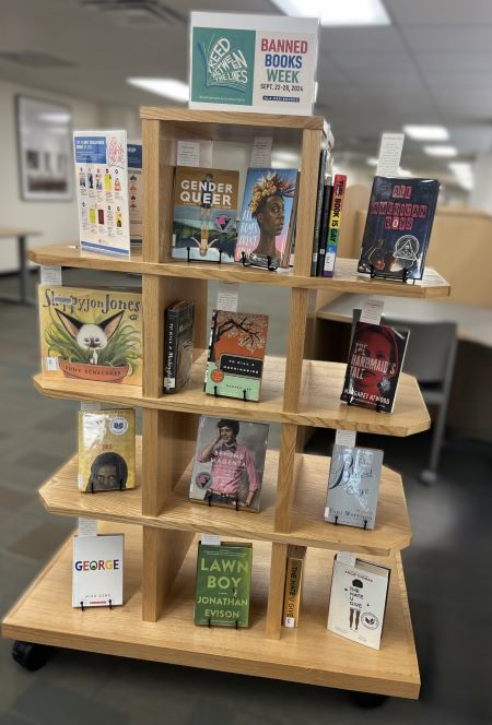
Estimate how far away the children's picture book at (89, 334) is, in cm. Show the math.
Edges: (39, 334), (142, 334)
True size ≈ 28.0 cm
Size in the image = 142 - 39 = 103 px
Focal length ≈ 590 px
Depth = focal length × true size / size in the image = 590 × 28.0 / 103 = 160.4 cm
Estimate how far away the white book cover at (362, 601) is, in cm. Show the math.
Edges: (363, 559), (351, 641)
True size ≈ 24.0 cm
Size in the image = √((363 - 351)² + (641 - 559)²) = 83 px
Depth = focal length × true size / size in the image = 590 × 24.0 / 83 = 170.6 cm
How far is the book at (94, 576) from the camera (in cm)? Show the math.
Edges: (97, 534), (97, 607)
True size ≈ 21.8 cm
Size in the image = 607 - 534 = 73 px
Depth = focal length × true size / size in the image = 590 × 21.8 / 73 = 176.2 cm
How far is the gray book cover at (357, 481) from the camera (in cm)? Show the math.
Edges: (359, 446), (349, 526)
True size ≈ 22.4 cm
Size in the image = √((359 - 349)² + (526 - 446)²) = 81 px
Depth = focal length × true size / size in the image = 590 × 22.4 / 81 = 163.2 cm
